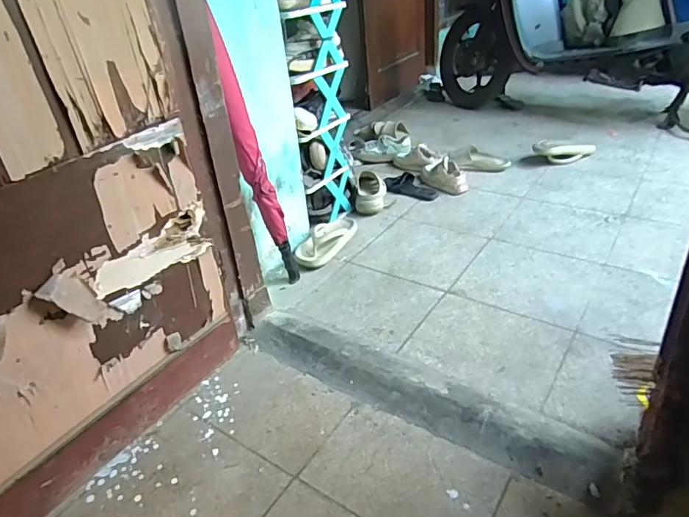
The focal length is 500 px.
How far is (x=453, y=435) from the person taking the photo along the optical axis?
91.7 cm

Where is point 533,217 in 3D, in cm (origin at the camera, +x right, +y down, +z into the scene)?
(60.8, -13.2, 161.6)

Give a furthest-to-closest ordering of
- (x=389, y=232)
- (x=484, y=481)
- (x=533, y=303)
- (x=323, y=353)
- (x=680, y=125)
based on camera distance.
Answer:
(x=680, y=125) > (x=389, y=232) > (x=533, y=303) > (x=323, y=353) > (x=484, y=481)

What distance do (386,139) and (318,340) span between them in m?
1.277

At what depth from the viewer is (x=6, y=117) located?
2.139 feet

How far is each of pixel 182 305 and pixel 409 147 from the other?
1417mm

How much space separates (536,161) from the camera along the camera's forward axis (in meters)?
1.984

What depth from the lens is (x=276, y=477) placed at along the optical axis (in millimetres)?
881

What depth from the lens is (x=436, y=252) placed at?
1467 millimetres

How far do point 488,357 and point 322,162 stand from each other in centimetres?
78.3

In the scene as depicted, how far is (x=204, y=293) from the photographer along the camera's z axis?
3.424 feet

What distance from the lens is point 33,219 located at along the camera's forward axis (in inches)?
28.20

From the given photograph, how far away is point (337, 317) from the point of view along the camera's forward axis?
1.250 m

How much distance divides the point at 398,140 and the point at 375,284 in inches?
39.87

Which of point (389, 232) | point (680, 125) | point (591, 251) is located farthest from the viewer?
point (680, 125)

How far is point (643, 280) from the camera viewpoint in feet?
4.198

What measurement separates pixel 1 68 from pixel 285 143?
30.27 inches

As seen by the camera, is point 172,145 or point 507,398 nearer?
point 172,145

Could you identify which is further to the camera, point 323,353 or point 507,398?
point 323,353

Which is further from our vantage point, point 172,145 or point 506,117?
point 506,117

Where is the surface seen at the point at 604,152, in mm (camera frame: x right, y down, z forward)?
(1079, -443, 2090)

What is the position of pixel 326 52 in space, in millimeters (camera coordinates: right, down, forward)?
(-54, -599, 1421)

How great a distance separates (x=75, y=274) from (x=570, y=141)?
2167 mm
